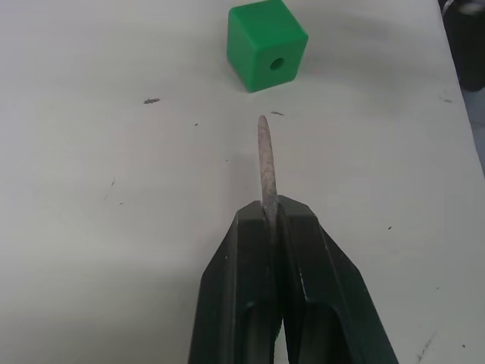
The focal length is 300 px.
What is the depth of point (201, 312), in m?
0.060
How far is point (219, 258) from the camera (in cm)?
7.1
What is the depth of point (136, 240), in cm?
10.8
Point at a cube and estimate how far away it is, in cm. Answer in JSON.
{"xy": [267, 39], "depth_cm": 13.0}
